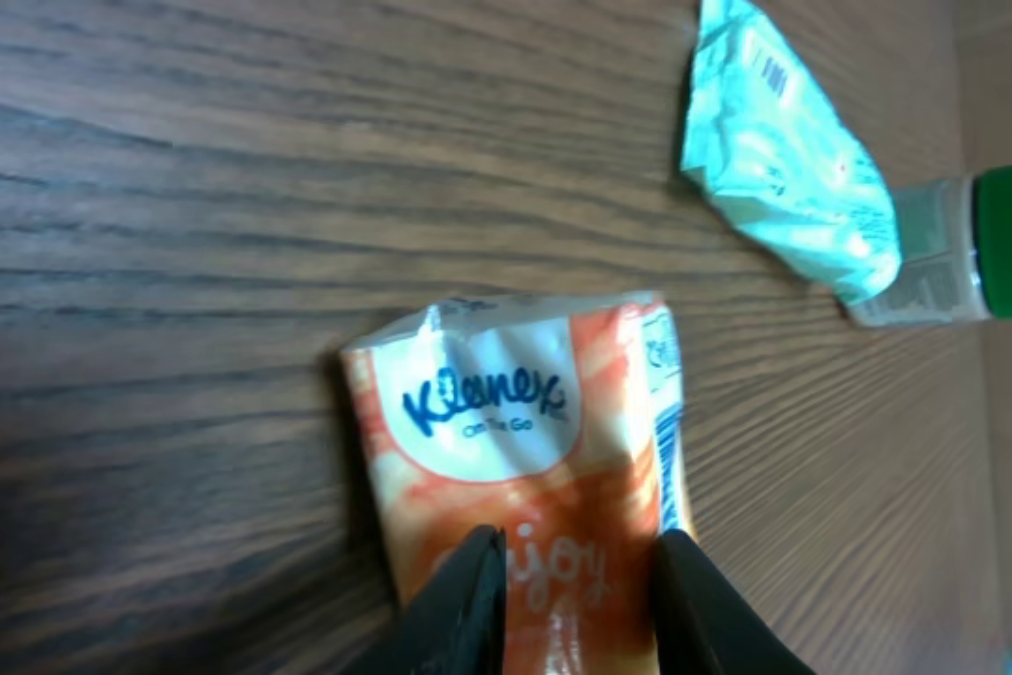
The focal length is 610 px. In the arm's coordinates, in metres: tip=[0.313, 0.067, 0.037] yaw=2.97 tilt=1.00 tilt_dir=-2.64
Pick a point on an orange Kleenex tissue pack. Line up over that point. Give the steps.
Orange Kleenex tissue pack: pixel (514, 387)
Spot straight below the gripper: (585, 558)
Gap right in the image ≈ -0.009 m
Gap up in the image ≈ 0.027 m
Image right, in the arm's axes = (cos(yaw), sin(yaw)) = (cos(2.97), sin(2.97)) = (-0.985, 0.171)
Image up, in the arm's axes = (-sin(yaw), cos(yaw)) = (-0.171, -0.985)
Move = gap right × image right + gap up × image up = -0.009 × (-0.985, 0.171) + 0.027 × (-0.171, -0.985) = (0.004, -0.028) m
Target = tip + move = (0.313, 0.067) + (0.004, -0.028) = (0.317, 0.039) m
Length of the move = √(0.004² + (-0.028)²) = 0.028 m
Lined up to begin with (within 0.02 m)? 0.028 ≥ 0.02, so no
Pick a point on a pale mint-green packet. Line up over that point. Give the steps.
Pale mint-green packet: pixel (782, 167)
Spot straight below the gripper: (585, 558)
Gap right in the image ≈ 0.110 m
Gap up in the image ≈ 0.102 m
Image right, in the arm's axes = (cos(yaw), sin(yaw)) = (cos(2.97), sin(2.97)) = (-0.985, 0.171)
Image up, in the arm's axes = (-sin(yaw), cos(yaw)) = (-0.171, -0.985)
Move = gap right × image right + gap up × image up = 0.110 × (-0.985, 0.171) + 0.102 × (-0.171, -0.985) = (-0.126, -0.082) m
Target = tip + move = (0.313, 0.067) + (-0.126, -0.082) = (0.187, -0.015) m
Length of the move = √((-0.126)² + (-0.082)²) = 0.150 m
Lined up to begin with (within 0.02 m)? 0.150 ≥ 0.02, so no
